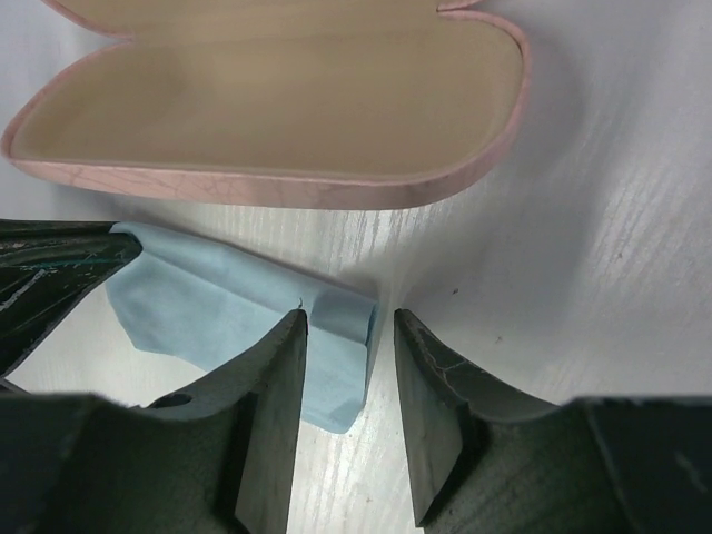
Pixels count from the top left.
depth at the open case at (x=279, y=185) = 3.7 in
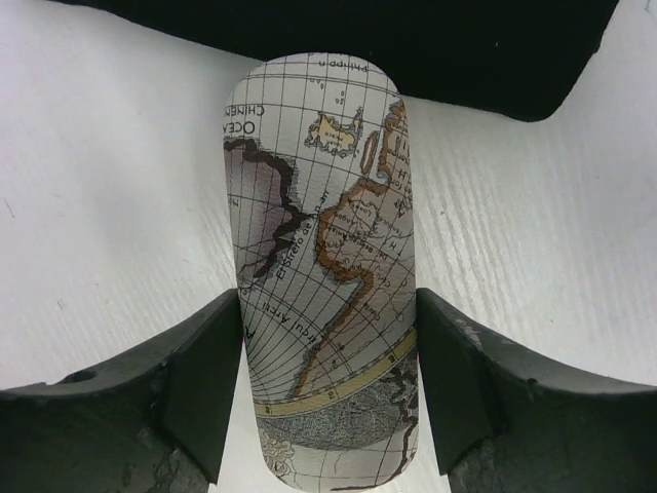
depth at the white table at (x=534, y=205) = 6.0 in
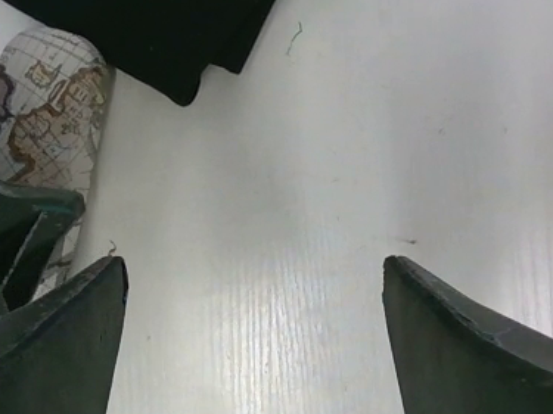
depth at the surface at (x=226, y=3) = 10.5 in
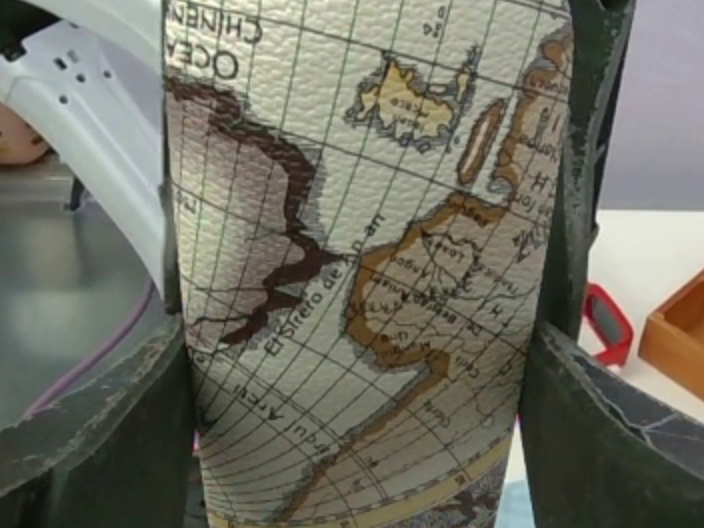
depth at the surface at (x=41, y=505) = 2.9 in
